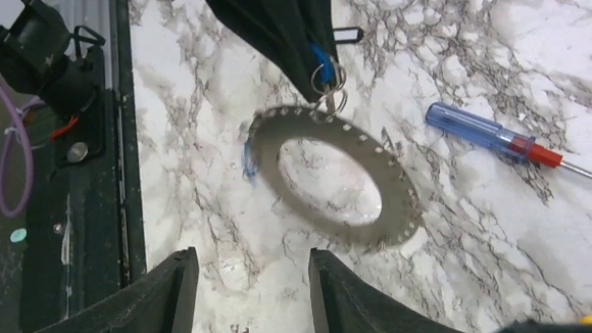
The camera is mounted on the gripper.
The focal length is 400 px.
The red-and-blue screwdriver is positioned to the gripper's right.
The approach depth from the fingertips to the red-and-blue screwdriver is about 204 mm.
